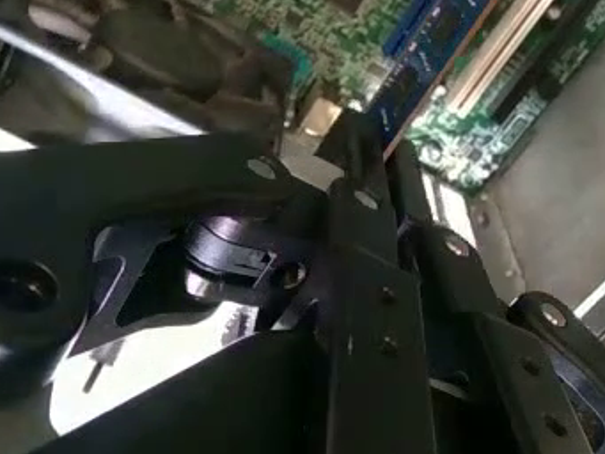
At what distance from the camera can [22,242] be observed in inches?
3.03

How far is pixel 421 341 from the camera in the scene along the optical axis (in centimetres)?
8.6

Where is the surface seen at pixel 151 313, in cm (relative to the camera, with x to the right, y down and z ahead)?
(-2.1, 1.2, 10.0)

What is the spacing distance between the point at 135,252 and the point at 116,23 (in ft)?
0.498

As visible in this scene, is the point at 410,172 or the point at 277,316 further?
the point at 410,172

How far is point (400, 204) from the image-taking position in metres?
0.131

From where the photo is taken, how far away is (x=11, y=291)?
73 mm

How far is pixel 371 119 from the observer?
0.154m

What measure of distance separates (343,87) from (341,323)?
0.876ft

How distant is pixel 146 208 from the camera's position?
0.299ft

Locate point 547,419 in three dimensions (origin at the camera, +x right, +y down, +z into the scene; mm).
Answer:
(28, 22, 81)

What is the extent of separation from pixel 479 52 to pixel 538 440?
0.268m

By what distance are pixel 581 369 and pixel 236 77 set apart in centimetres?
17.1

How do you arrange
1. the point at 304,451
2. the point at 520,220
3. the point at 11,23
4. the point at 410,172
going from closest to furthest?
the point at 304,451 < the point at 410,172 < the point at 11,23 < the point at 520,220

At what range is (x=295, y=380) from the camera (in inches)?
3.31

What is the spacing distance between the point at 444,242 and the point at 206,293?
0.043m

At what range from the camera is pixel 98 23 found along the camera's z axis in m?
0.221

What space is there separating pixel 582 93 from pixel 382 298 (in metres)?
0.261

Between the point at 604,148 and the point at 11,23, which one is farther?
the point at 604,148

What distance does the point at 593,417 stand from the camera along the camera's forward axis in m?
0.101

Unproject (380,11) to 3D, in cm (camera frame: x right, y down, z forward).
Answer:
(3.6, -9.9, 31.6)

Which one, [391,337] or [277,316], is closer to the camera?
[391,337]

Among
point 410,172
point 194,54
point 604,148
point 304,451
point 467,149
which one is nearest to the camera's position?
point 304,451
